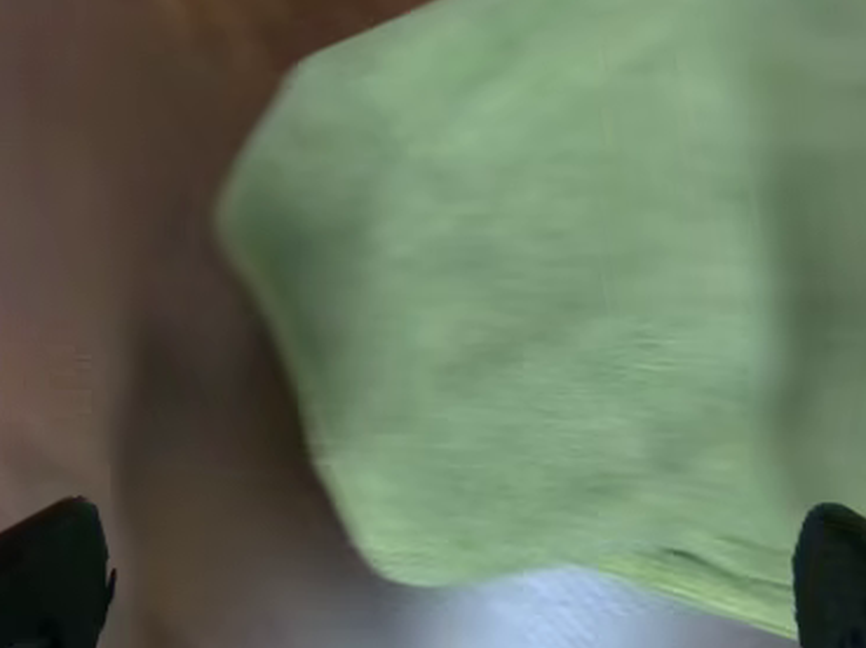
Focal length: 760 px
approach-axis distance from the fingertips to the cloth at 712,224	3.4 inches
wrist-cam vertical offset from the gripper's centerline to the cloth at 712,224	0.5 inches up
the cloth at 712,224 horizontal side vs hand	right
